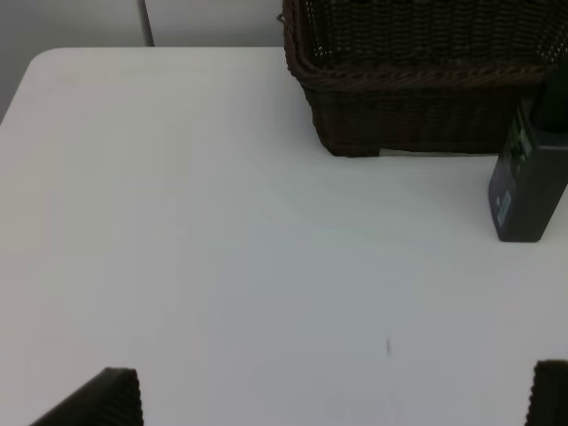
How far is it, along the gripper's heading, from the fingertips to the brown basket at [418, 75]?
Approximately 14.4 inches.
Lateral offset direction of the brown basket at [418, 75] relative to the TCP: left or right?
My answer: right.
